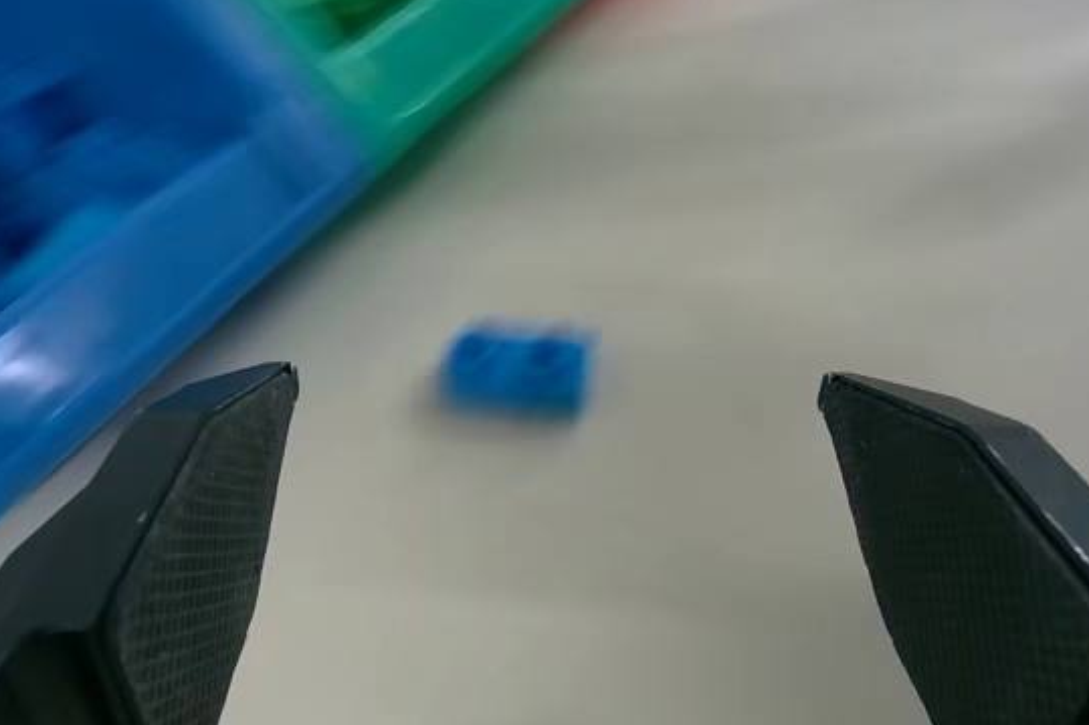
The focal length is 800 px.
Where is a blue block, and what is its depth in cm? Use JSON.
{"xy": [520, 364], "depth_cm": 18.0}
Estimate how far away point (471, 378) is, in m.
0.180
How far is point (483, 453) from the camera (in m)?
0.166
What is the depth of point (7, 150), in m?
0.247
